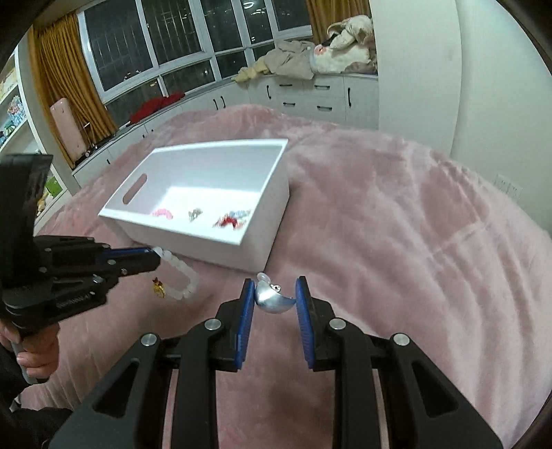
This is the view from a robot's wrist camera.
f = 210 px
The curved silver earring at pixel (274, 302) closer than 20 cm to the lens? Yes
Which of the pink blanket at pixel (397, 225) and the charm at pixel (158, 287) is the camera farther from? pink blanket
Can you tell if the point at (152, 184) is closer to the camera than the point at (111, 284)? No
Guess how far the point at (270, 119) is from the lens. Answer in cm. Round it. 63
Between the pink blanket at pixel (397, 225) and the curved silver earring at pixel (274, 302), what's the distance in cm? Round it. 20
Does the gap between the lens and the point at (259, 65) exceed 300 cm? No
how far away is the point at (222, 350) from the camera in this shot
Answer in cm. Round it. 7
